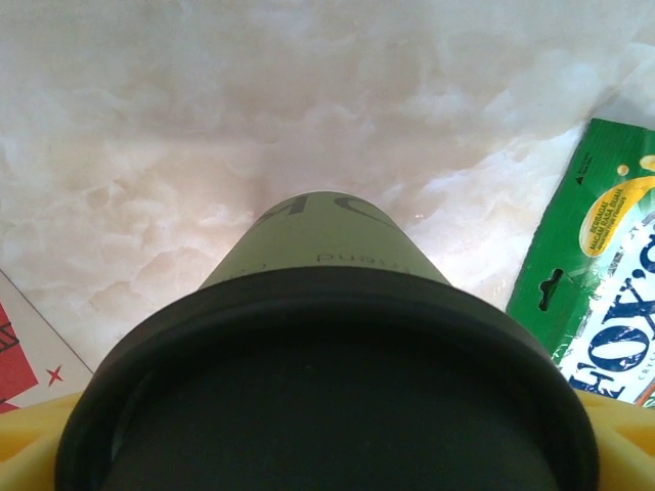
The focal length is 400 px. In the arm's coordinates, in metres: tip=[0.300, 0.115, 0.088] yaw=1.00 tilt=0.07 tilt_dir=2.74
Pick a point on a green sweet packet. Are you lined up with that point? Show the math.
Green sweet packet: at (604, 267)
Going straight down, the gripper lands at: (330, 262)
Offset right in the picture ≈ 0.100 m
Offset up in the picture ≈ 0.007 m
Picture right, in the arm's axes = (cos(yaw), sin(yaw)) = (cos(1.00), sin(1.00)) = (0.540, 0.841)
Picture up, in the arm's axes = (-sin(yaw), cos(yaw)) = (-0.841, 0.540)
Move = offset right × picture right + offset up × picture up = 0.100 × (0.540, 0.841) + 0.007 × (-0.841, 0.540) = (0.048, 0.088) m
Goal = tip + move = (0.300, 0.115) + (0.048, 0.088) = (0.348, 0.203) m
Distance to move = √(0.048² + 0.088²) = 0.100 m
Lined up (within 0.02 m)? 0.100 ≥ 0.02, so no
